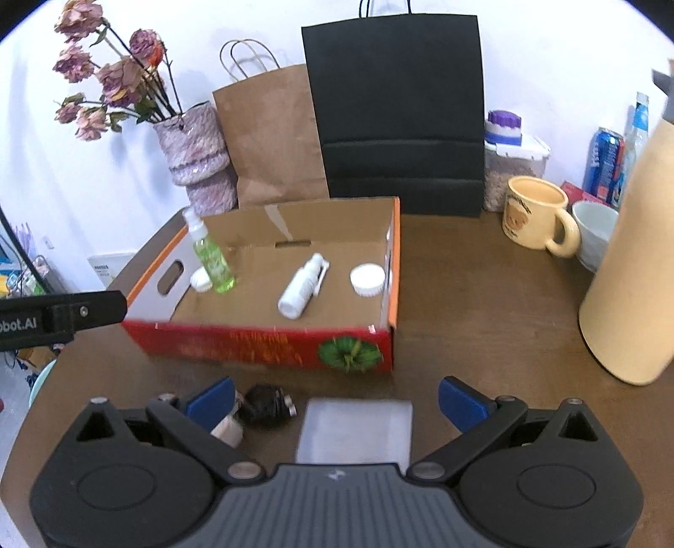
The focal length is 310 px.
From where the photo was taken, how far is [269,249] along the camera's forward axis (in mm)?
480

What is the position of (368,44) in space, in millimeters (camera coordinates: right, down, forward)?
(41, -358, 321)

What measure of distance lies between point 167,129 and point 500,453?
2.104 ft

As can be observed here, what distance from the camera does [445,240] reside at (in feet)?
1.41

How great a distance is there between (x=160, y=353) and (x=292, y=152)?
39.7 cm

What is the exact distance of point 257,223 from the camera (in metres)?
0.46

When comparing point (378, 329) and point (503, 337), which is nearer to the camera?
point (378, 329)

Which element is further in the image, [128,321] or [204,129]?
[204,129]

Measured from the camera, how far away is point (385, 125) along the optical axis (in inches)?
15.94

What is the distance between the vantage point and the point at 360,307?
36.2 cm

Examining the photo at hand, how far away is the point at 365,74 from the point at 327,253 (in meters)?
0.27

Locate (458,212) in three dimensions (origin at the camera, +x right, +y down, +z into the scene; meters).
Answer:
(0.194, -0.149, 0.466)

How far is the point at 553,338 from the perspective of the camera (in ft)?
0.93

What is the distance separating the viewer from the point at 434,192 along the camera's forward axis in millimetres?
455

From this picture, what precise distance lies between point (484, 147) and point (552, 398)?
35.1 cm

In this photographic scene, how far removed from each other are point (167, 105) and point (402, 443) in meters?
0.62

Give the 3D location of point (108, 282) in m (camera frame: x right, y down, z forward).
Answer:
(-1.030, -0.099, 1.122)

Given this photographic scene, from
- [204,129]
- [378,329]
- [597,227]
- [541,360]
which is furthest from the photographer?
[204,129]

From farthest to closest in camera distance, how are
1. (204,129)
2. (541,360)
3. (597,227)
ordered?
(204,129) → (597,227) → (541,360)

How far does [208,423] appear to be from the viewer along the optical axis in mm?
101

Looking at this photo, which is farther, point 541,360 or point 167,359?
point 167,359

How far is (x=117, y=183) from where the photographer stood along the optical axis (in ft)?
2.38

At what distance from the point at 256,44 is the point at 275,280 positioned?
0.45 meters
